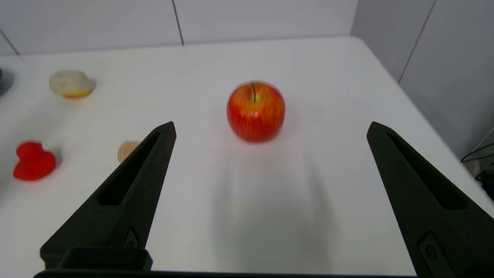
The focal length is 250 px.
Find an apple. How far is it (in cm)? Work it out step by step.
Position in the image: (256, 111)
Edges: (255, 81), (255, 142)
Size in the image = 142 - 81 = 61 px
Real size ≈ 8.2 cm
Distance = focal length · real size / size in the image = 250 · 8.2 / 61 = 33.6 cm
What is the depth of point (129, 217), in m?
0.079
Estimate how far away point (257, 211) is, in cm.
27.8
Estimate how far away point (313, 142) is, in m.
0.352
